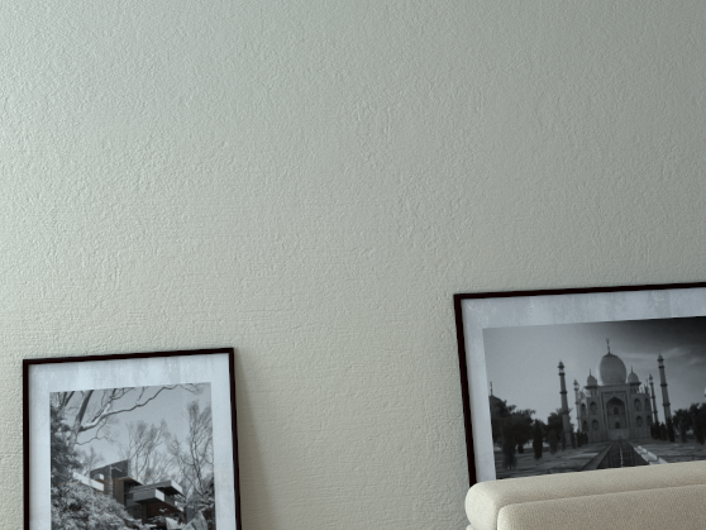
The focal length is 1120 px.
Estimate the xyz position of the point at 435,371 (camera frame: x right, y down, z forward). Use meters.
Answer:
(0.31, 0.39, 4.17)

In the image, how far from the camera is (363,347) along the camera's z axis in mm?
4122

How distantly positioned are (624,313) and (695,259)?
383 millimetres

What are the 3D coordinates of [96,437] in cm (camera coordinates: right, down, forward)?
(-86, 58, 389)

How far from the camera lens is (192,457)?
3.93 m

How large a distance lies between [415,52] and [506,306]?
101 centimetres

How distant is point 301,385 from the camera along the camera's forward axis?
408cm

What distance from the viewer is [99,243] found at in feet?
13.0

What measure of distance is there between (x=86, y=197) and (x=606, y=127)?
196 centimetres

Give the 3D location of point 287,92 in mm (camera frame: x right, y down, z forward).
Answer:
(-235, -624, 4071)

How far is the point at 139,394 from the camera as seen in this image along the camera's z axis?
12.9ft

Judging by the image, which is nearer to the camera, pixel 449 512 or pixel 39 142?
pixel 39 142

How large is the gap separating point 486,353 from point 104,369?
53.4 inches

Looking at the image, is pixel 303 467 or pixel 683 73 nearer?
pixel 303 467

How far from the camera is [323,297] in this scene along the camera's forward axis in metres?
4.09

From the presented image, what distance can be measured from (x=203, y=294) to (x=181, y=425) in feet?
1.50

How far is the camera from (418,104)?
4161mm

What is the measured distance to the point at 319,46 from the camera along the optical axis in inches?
161

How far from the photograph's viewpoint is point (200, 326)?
401cm

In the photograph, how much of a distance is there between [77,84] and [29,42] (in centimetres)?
21
